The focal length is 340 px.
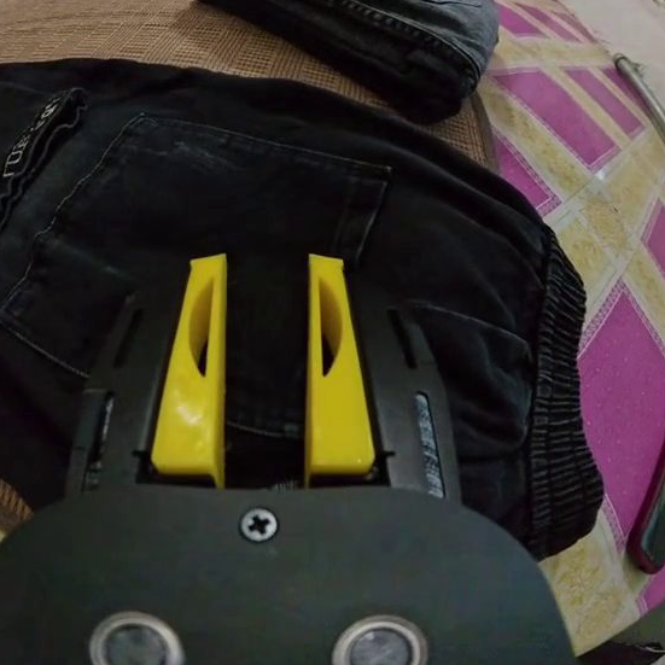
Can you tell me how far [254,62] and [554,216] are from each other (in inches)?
12.55

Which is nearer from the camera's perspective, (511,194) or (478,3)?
(511,194)

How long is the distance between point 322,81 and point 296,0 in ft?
0.313

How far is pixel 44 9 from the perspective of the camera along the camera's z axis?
21.8cm

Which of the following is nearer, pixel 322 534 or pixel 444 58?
pixel 322 534

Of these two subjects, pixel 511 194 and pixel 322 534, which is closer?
pixel 322 534

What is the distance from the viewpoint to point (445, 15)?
21.5 centimetres

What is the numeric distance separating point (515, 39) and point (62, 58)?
71.7 centimetres

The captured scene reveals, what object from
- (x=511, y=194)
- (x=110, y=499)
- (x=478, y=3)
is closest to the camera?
(x=110, y=499)

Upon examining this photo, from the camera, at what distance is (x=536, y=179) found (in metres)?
0.289

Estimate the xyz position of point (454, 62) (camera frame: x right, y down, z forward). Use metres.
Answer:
(0.111, -0.208, 0.213)

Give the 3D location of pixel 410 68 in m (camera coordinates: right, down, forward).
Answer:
(0.076, -0.214, 0.229)

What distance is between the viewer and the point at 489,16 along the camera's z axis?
0.253m

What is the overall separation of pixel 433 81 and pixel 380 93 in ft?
0.175

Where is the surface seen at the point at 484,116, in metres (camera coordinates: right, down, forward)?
(0.170, -0.213, 0.296)

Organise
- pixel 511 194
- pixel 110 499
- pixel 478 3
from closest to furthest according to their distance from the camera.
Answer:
1. pixel 110 499
2. pixel 511 194
3. pixel 478 3

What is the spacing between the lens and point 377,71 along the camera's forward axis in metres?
0.245

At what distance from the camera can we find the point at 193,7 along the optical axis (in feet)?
0.849

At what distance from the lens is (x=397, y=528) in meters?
0.054

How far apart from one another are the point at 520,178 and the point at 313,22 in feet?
0.816

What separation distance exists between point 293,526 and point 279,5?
1.277 ft

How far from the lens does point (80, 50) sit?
207 millimetres

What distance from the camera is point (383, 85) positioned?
0.829ft
